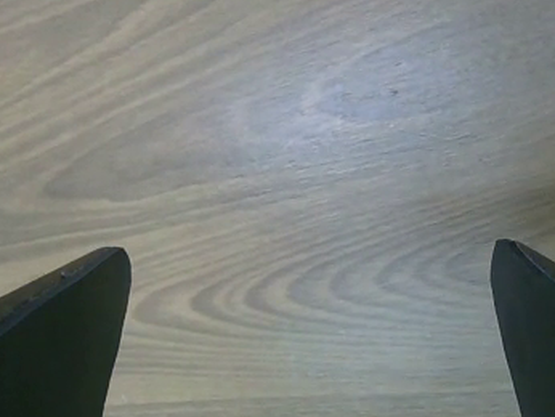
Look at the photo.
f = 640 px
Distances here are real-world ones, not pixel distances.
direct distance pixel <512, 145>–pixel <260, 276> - 0.113 m
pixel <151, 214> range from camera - 0.284 m
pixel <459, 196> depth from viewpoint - 0.210 m
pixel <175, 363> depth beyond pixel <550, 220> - 0.098 m
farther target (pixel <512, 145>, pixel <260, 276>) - pixel <260, 276>
